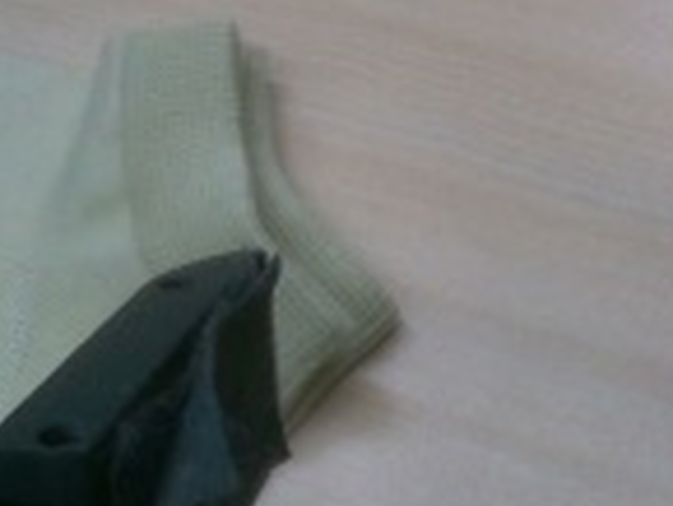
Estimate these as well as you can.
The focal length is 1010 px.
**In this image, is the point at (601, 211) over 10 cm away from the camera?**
Yes.

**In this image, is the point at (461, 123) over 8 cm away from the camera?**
Yes.

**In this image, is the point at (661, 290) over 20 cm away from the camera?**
No.

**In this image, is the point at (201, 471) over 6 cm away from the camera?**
Yes.

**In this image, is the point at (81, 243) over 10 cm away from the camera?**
Yes.

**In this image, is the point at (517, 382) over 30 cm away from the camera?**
No.

